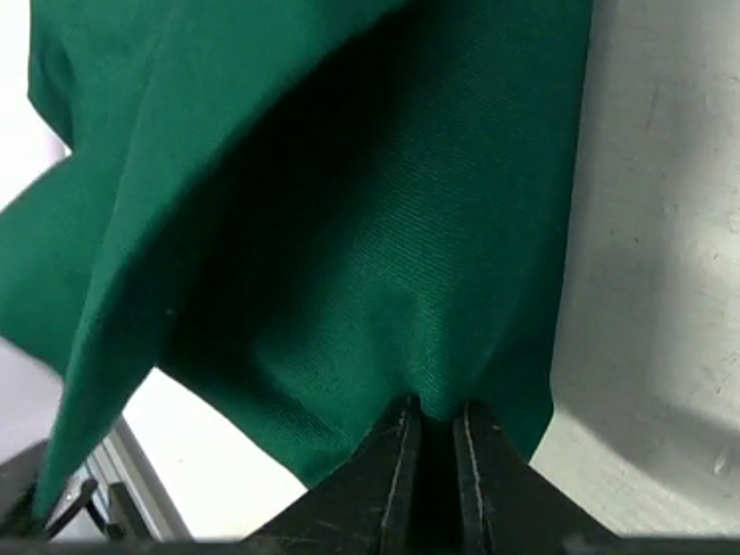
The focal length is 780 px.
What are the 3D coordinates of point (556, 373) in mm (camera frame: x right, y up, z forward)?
(44, -22, 179)

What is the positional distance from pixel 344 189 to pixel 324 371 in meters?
0.04

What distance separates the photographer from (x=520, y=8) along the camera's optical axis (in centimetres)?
14.7

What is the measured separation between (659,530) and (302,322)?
0.282ft

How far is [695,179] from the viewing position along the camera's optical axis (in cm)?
14.2

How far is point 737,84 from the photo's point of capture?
0.13 meters

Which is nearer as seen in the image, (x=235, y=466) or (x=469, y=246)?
(x=469, y=246)

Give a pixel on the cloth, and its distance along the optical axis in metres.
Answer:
[346,169], 0.155 metres

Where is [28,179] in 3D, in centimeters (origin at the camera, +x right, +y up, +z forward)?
(-29.3, 8.4, 70.3)

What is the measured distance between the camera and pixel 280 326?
171 millimetres

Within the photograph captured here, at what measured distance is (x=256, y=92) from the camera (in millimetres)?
142

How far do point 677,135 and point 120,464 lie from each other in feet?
1.75

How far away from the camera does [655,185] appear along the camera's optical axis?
0.15m

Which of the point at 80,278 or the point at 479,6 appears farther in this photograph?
the point at 80,278

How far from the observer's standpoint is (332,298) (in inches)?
6.23

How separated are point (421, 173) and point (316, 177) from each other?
1.03 inches

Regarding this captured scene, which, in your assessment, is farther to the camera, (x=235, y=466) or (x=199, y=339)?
(x=235, y=466)

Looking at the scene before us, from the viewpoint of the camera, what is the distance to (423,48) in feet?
0.48
